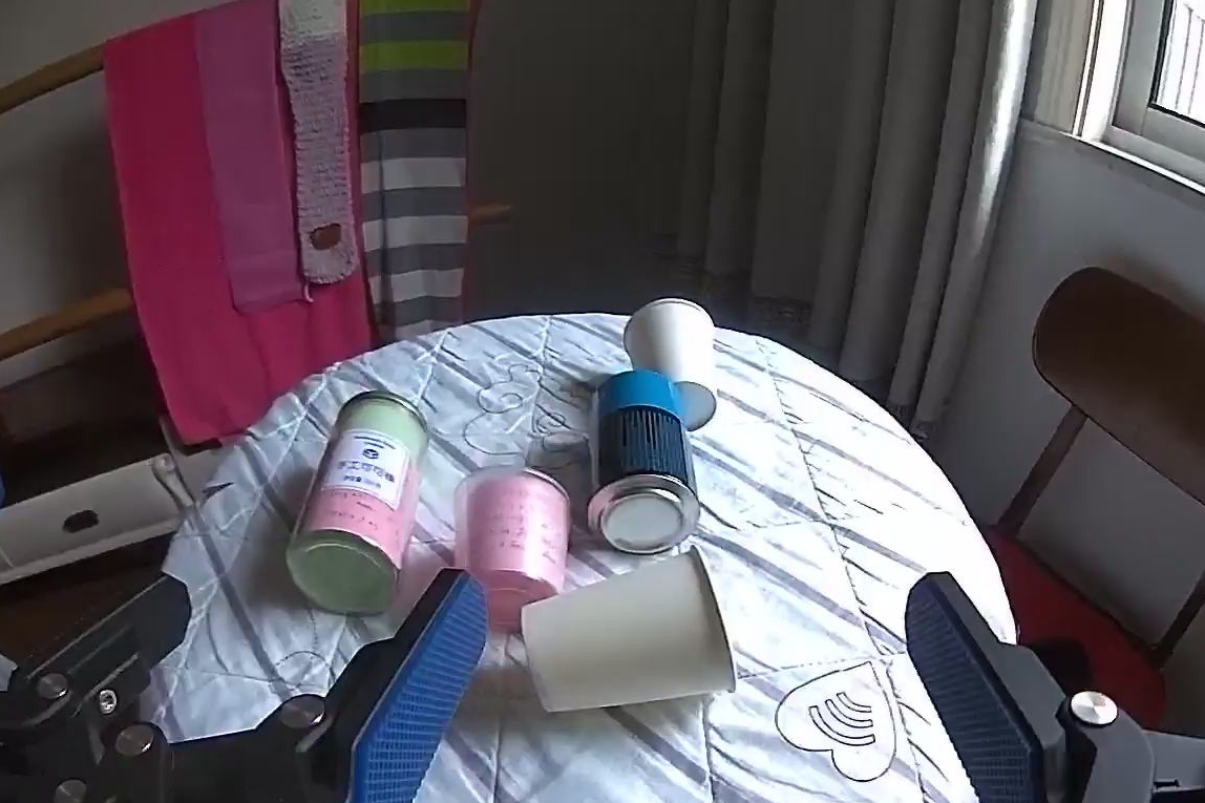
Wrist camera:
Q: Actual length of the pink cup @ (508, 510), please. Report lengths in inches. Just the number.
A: 3.6
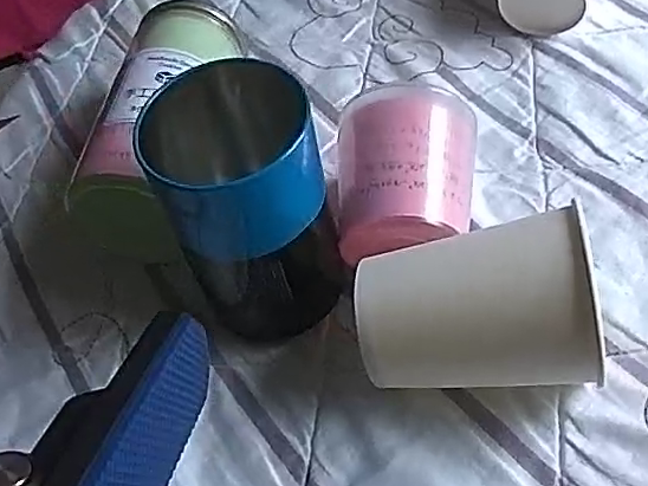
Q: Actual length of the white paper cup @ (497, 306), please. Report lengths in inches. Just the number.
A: 3.5
